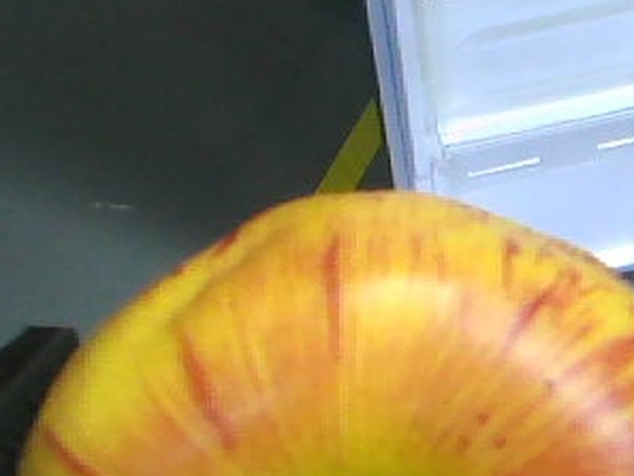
Determine whether the point at x=229, y=165 or the point at x=180, y=406 is closer to the camera. Answer in a sentence. In the comparison between the point at x=229, y=165 and the point at x=180, y=406, the closer to the camera is the point at x=180, y=406.
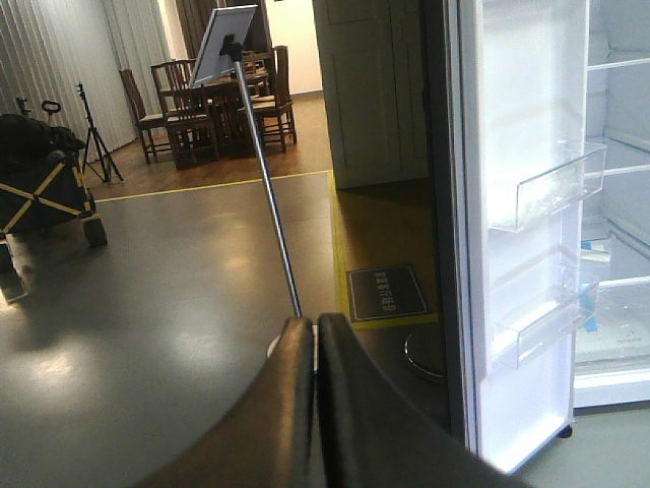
Determine whether the point at x=174, y=467 or the point at x=181, y=296 is closer to the camera. Answer in a sentence. In the comparison between the point at x=174, y=467 and the point at x=181, y=296, the closer to the camera is the point at x=174, y=467.
